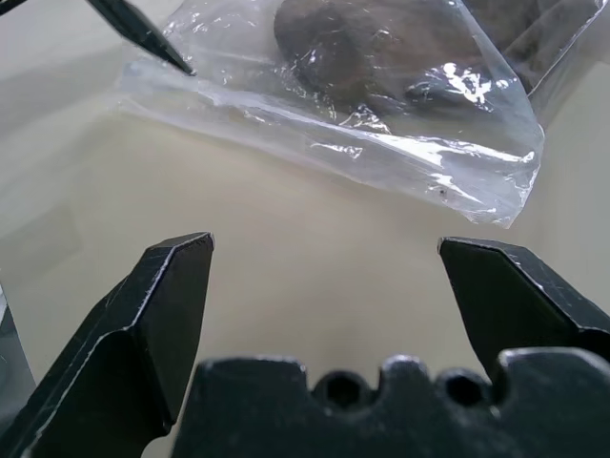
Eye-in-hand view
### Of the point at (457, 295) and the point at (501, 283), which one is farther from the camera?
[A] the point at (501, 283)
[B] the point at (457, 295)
[B] the point at (457, 295)

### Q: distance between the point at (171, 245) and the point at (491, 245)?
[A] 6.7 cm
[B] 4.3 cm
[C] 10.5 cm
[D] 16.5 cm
[A] 6.7 cm

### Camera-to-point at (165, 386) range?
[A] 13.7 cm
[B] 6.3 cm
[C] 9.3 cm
[B] 6.3 cm

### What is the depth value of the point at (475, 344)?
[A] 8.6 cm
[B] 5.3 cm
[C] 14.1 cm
[A] 8.6 cm

